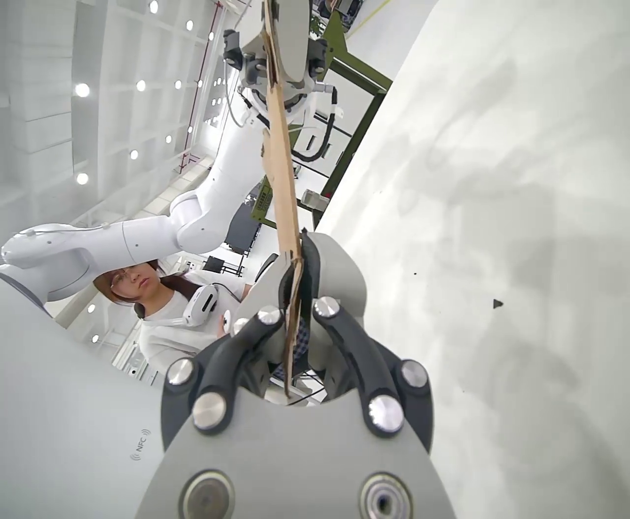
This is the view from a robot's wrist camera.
(1) Figure out whether the spot at pixel (168, 350) or the spot at pixel (79, 306) is nearer the camera.
Solution: spot at pixel (168, 350)
(2) Depth check: which is nearer the camera, the spot at pixel (179, 18) or the spot at pixel (121, 244)?
Solution: spot at pixel (121, 244)
(3) Could you tell me how far apart the spot at pixel (147, 456) and the spot at pixel (79, 306) really are? Report lengths in cm.
Solution: 494.5
(4) Please tell me whether the spot at pixel (428, 126) or the spot at pixel (514, 358) is farther from the camera.
Solution: spot at pixel (428, 126)
(5) How far away from the viewer does the spot at pixel (147, 456) sit? Report lengths in cm.
Solution: 27.4
(6) What's the 3D distance the spot at pixel (428, 126) to the spot at pixel (514, 358)? Report lengths in cm.
Solution: 29.7
